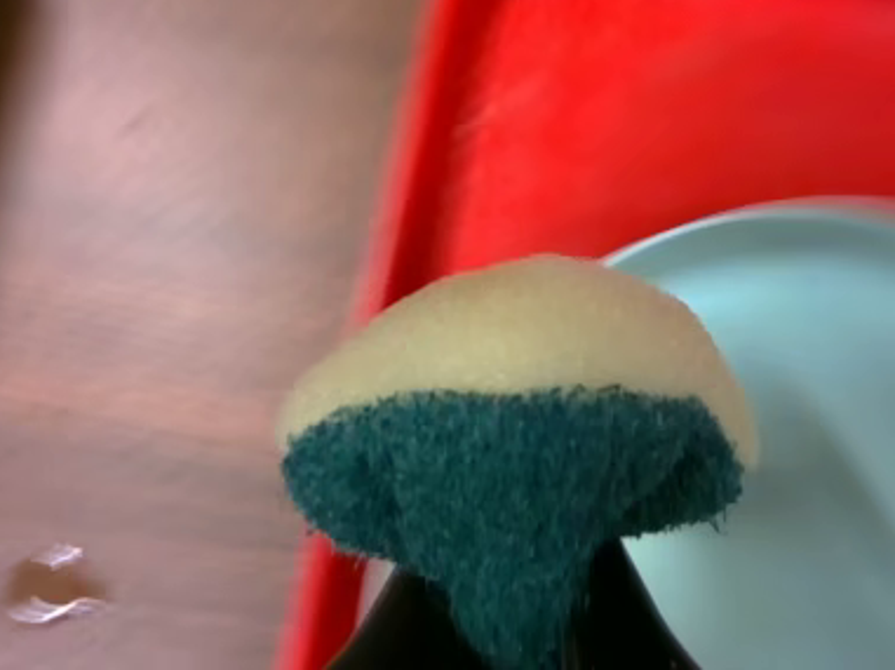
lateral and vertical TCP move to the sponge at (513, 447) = Right: 0.0 cm, up: 2.7 cm.
